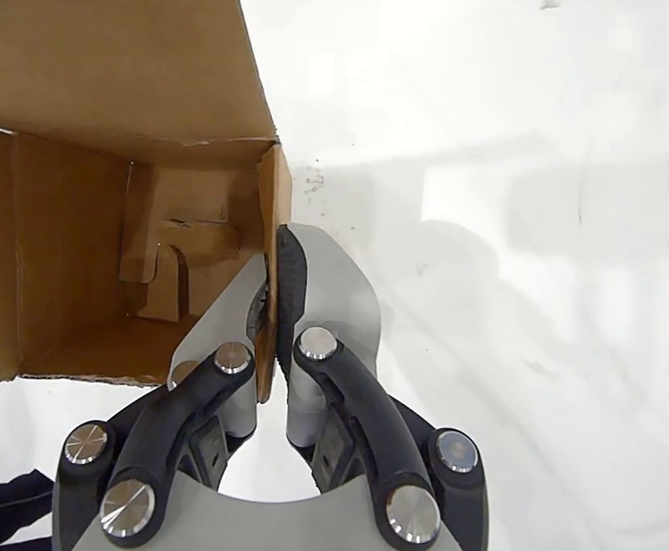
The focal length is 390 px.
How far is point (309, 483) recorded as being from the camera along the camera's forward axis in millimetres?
228

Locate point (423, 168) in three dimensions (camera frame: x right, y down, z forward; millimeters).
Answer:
(40, -51, 192)

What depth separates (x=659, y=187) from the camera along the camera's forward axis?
6.18 inches

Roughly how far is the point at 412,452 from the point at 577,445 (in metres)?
0.144

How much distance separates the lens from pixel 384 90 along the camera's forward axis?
196mm

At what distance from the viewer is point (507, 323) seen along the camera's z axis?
7.20 inches

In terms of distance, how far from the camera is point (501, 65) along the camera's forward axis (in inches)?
6.87

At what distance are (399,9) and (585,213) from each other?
13.2cm

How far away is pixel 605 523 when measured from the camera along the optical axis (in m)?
0.172

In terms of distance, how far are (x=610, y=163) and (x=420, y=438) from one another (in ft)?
0.488

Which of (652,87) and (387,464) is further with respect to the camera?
(652,87)

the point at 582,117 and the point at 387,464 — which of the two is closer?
the point at 387,464

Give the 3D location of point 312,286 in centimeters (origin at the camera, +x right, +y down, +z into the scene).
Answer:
(-0.8, 0.4, 10.3)

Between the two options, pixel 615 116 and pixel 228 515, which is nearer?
pixel 228 515

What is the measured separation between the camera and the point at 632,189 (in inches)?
6.33

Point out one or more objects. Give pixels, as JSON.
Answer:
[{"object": "carton", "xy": [77, 37]}]

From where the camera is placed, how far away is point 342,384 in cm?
8.2

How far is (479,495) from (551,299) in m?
0.128
